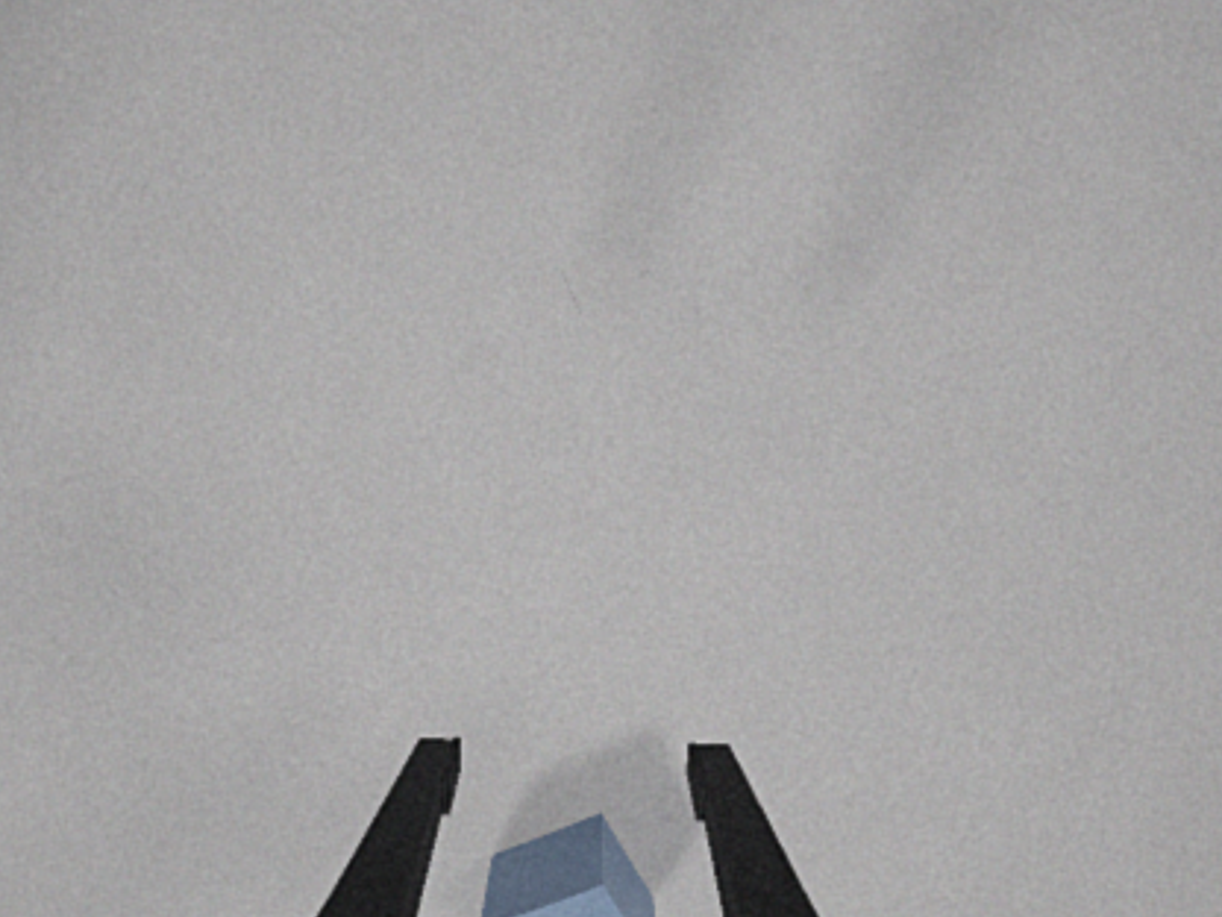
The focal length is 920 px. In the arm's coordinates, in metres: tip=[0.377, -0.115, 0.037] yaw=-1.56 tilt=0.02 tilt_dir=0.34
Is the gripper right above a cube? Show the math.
Cube: at (571, 915)
Spot straight below the gripper: (579, 601)
Offset right in the picture ≈ -0.001 m
Offset up in the picture ≈ -0.080 m
Picture right, in the arm's axes = (cos(yaw), sin(yaw)) = (cos(-1.56), sin(-1.56)) = (0.011, -1.000)
Picture up, in the arm's axes = (-sin(yaw), cos(yaw)) = (1.000, 0.011)
Move = offset right * picture right + offset up * picture up = -0.001 * (0.011, -1.000) + (-0.080) * (1.000, 0.011) = (-0.080, 0.000) m
Target = tip + move = (0.377, -0.115) + (-0.080, 0.000) = (0.297, -0.115) m
Length of the move = sqrt((-0.080)^2 + 0.000^2) = 0.080 m
Lined up (within 0.02 m)? 0.080 >= 0.02, so no
